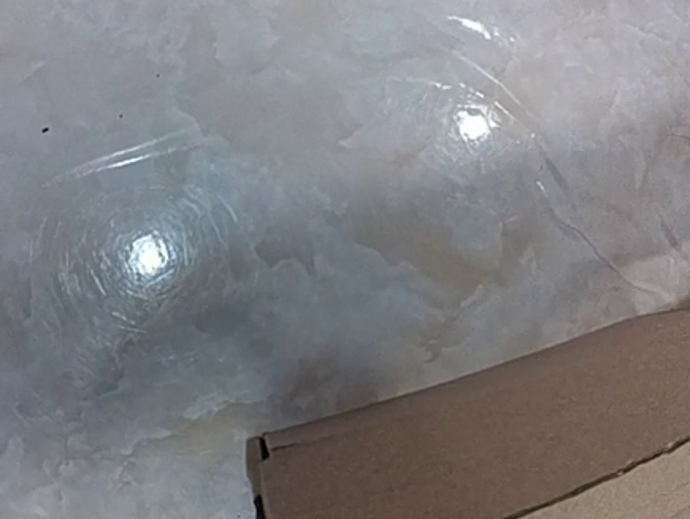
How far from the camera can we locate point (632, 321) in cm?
23.2

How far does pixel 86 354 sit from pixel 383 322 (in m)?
0.11

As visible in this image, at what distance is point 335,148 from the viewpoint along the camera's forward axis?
21.7 cm

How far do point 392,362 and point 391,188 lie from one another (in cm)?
6.8

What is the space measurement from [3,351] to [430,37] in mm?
218

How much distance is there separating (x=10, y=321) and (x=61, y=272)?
0.03 meters

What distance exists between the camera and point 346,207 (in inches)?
8.47

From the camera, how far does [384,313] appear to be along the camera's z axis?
0.21m

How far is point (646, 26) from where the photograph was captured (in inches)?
10.35

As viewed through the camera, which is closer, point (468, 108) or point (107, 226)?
point (107, 226)

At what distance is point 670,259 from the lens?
24.6 cm

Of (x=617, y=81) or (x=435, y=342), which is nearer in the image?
(x=435, y=342)

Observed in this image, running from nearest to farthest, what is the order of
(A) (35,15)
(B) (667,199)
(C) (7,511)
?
(C) (7,511)
(A) (35,15)
(B) (667,199)

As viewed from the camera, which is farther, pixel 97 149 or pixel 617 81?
pixel 617 81

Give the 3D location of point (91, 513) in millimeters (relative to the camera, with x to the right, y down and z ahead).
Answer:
(-95, 96, 181)

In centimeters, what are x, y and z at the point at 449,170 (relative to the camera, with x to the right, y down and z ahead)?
(4.3, -3.6, 22.6)

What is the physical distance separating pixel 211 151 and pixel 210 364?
0.263 ft

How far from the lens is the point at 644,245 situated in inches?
9.56

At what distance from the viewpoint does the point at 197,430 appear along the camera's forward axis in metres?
0.19

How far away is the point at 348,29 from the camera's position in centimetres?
22.5

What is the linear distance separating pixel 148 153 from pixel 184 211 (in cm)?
2.8

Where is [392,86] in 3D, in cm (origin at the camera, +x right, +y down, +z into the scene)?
(2.1, -7.2, 22.6)

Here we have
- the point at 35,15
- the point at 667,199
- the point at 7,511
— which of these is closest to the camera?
the point at 7,511
